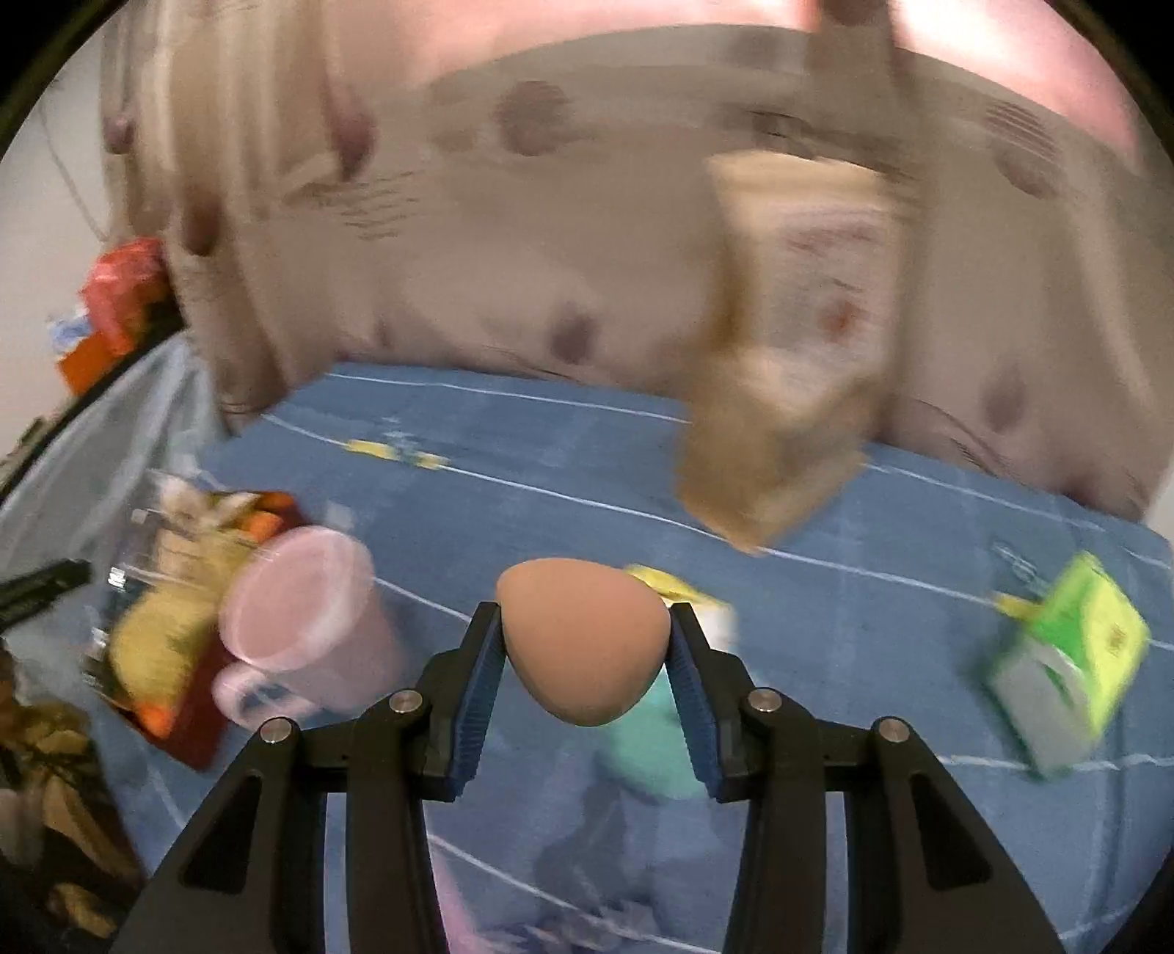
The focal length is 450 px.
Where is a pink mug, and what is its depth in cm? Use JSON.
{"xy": [301, 616], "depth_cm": 22.4}
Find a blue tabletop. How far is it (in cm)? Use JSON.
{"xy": [558, 455], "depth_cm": 38.6}
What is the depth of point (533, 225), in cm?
36.5
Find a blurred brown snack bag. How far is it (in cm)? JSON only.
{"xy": [792, 352], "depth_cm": 22.3}
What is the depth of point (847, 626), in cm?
23.7
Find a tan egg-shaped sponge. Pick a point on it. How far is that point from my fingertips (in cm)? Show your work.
Where the fingertips would meet: pixel (588, 620), depth ~ 12.9 cm
Tan egg-shaped sponge: pixel (583, 638), depth ~ 10.4 cm
Ahead = object depth - fingertip depth = 10.4 - 12.9 = -2.5 cm
Right of the fingertips ~ -0.1 cm
Down from the fingertips ~ -0.3 cm
Straight-line distance = sqrt(ahead**2 + right**2 + down**2) = sqrt((-2.5)**2 + (-0.1)**2 + (-0.3)**2) = 2.5 cm
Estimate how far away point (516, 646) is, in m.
0.106
